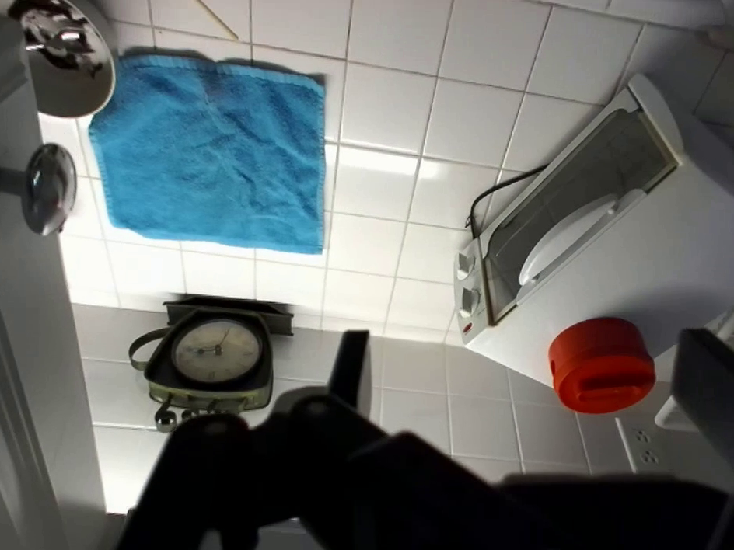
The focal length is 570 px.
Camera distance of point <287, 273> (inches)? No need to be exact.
about 36 in
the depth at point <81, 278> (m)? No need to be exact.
about 0.95 m
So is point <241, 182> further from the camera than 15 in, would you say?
yes
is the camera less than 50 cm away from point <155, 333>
no
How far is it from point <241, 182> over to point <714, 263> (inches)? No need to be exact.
about 24 in
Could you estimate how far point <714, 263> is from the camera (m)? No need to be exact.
about 0.61 m
